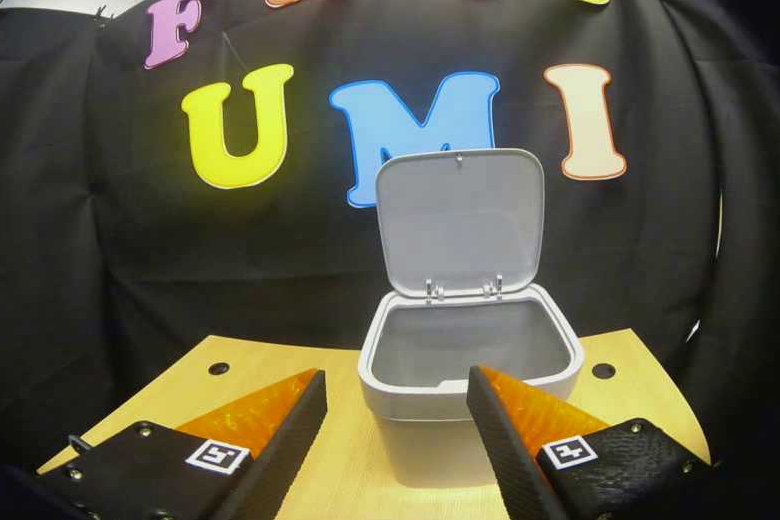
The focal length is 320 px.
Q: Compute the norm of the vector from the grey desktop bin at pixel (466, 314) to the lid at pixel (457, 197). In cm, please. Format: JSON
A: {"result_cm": 16.4}
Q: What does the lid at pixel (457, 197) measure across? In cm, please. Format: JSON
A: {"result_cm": 19.0}
